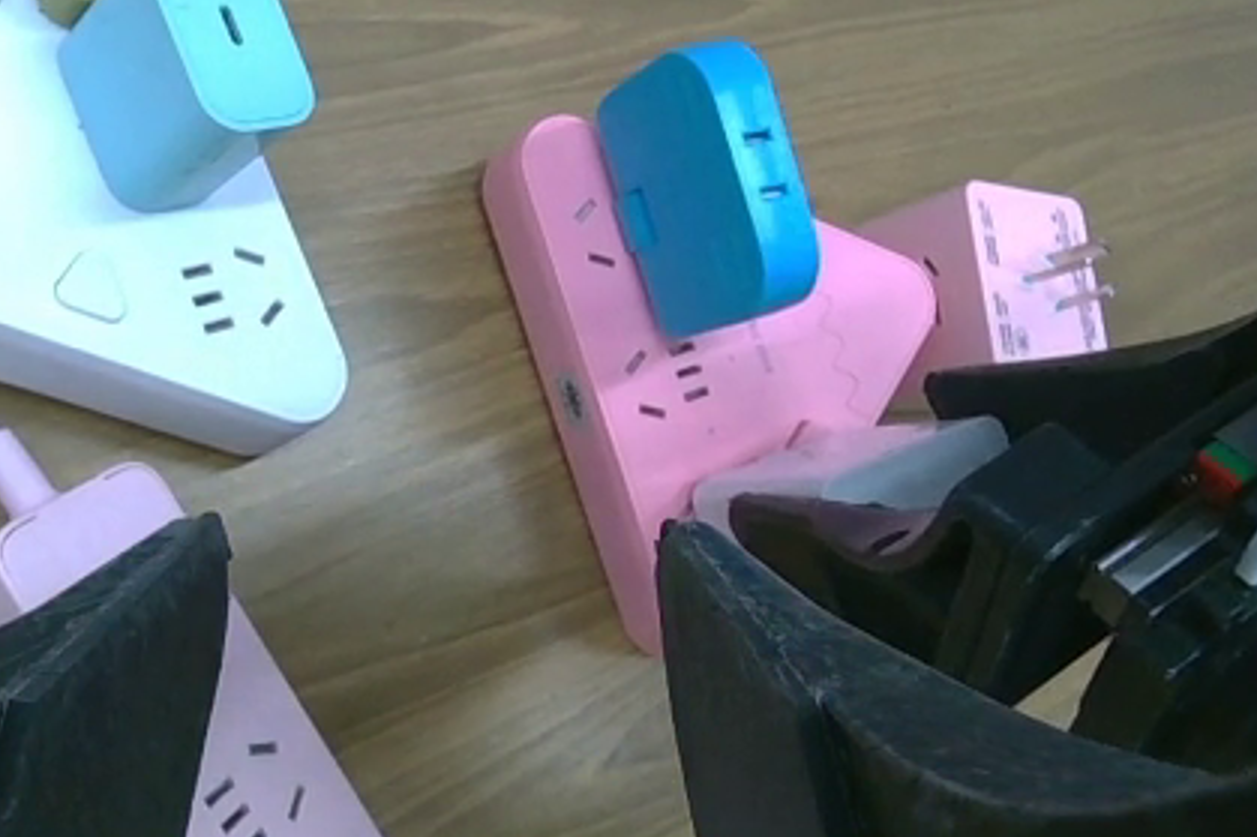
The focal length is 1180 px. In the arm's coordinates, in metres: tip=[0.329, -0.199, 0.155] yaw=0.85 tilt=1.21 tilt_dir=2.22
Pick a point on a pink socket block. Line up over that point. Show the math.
Pink socket block: pixel (856, 322)
Where the gripper would land: (178, 632)
Gap right in the image: about 0.174 m
Gap up in the image: about 0.088 m
Image right, in the arm's axes = (cos(yaw), sin(yaw)) = (cos(0.85), sin(0.85)) = (0.660, 0.751)
Image up, in the arm's axes = (-sin(yaw), cos(yaw)) = (-0.751, 0.660)
Move = gap right * image right + gap up * image up = 0.174 * (0.660, 0.751) + 0.088 * (-0.751, 0.660) = (0.049, 0.189) m
Goal = tip + move = (0.329, -0.199) + (0.049, 0.189) = (0.378, -0.010) m
Length of the move = sqrt(0.049^2 + 0.189^2) = 0.195 m
Lined up to begin with (within 0.02 m)? 0.195 >= 0.02, so no
